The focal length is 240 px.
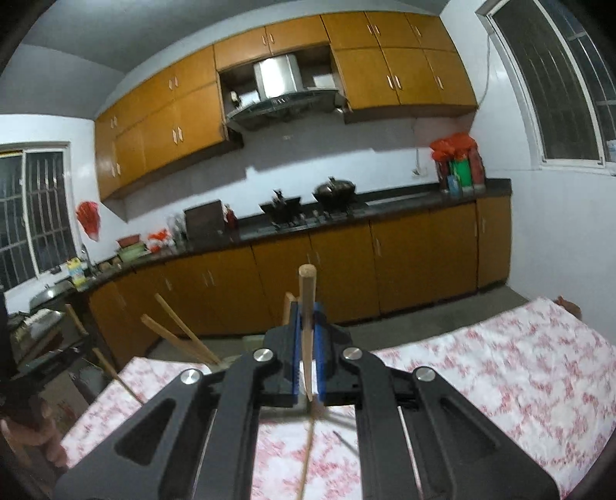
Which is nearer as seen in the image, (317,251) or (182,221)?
(317,251)

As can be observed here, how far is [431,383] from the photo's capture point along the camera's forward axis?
0.200 feet

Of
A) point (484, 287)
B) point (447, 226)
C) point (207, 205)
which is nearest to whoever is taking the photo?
point (447, 226)

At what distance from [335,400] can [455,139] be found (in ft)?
7.21

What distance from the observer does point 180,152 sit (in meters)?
1.57

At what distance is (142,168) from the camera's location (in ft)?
5.32

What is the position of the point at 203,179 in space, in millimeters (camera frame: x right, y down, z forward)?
(-963, -666, 1990)

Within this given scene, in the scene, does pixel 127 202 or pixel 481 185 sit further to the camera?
pixel 127 202

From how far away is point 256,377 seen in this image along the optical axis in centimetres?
6.9

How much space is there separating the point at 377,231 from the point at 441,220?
1.484 feet

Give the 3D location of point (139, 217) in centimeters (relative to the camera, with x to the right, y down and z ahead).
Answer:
(-185.9, -37.4, 213.7)

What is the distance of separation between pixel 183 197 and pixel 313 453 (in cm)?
231.0

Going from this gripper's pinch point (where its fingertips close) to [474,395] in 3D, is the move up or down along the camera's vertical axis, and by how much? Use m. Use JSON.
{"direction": "down", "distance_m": 0.206}

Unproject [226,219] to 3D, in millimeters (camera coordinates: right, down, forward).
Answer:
(-711, -283, 2016)

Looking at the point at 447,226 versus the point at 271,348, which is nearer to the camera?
the point at 271,348

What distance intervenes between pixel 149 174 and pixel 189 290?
1.10 metres

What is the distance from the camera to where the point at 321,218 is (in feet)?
5.08

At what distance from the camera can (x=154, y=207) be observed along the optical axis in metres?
2.10

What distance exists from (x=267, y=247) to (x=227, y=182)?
89.1cm

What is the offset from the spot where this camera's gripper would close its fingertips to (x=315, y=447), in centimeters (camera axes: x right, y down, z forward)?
(1.3, 26.1, 13.6)

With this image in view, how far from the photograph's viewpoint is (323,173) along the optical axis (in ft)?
6.22

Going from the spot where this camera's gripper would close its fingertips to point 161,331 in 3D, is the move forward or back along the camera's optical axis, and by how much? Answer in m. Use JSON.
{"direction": "forward", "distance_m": 0.125}

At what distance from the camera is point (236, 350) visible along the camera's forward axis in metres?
1.57

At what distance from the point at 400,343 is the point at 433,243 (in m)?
0.68

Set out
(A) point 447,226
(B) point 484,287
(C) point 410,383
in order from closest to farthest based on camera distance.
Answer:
(C) point 410,383 → (A) point 447,226 → (B) point 484,287

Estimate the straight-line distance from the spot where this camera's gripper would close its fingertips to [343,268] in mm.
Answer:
1387

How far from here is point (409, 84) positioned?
51.43 inches
